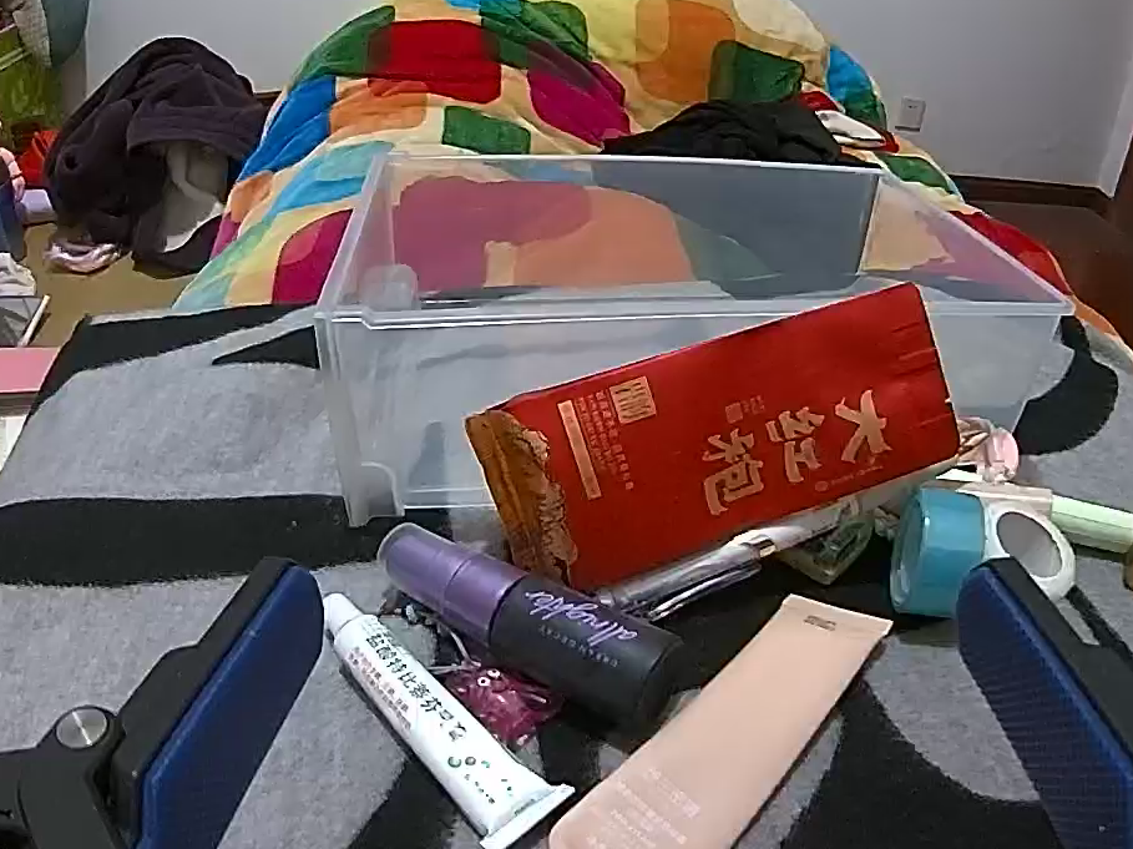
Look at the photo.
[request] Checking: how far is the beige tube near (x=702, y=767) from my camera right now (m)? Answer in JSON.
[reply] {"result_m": 0.16}
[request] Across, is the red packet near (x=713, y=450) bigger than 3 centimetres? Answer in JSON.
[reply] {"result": true}
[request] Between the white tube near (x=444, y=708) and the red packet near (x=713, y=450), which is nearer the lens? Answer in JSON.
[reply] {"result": "white tube"}
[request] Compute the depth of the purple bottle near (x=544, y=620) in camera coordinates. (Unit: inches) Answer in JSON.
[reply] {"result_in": 7}
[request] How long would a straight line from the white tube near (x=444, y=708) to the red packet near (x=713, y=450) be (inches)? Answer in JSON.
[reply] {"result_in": 4}
